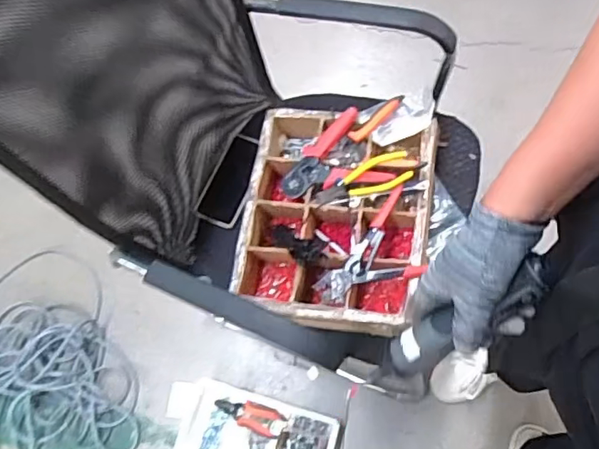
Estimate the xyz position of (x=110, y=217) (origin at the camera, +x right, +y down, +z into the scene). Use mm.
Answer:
(-304, -13, 915)

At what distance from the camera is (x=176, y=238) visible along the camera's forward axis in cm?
94.7

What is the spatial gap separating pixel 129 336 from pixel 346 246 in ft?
2.252

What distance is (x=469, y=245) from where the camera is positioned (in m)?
0.392

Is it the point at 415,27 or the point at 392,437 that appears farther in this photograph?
the point at 392,437

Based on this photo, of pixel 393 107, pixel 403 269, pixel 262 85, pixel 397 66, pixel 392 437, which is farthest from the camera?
pixel 397 66

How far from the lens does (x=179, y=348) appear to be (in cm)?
130.4

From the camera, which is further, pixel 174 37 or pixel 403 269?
pixel 174 37

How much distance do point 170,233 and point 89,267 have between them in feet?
1.721

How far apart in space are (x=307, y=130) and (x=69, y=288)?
795 millimetres

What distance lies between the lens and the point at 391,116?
84.2 cm

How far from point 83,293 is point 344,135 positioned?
0.844 m

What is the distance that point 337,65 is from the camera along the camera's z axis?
1425 mm

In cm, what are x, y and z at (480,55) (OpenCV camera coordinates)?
(49.3, -46.0, 143.7)

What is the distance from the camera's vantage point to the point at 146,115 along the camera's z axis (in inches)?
35.59

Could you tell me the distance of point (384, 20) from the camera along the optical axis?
0.788 meters

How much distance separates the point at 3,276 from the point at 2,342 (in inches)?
6.43

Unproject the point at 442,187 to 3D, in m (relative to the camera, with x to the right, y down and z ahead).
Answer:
(0.237, -0.062, 0.886)

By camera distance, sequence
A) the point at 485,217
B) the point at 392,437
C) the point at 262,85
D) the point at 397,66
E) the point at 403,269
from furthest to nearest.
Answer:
the point at 397,66 > the point at 392,437 > the point at 262,85 > the point at 403,269 > the point at 485,217

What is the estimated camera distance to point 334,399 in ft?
3.949

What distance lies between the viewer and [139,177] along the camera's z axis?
0.926 meters

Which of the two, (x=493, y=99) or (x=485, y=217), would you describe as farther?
(x=493, y=99)

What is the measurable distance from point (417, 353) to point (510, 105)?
122.5 centimetres
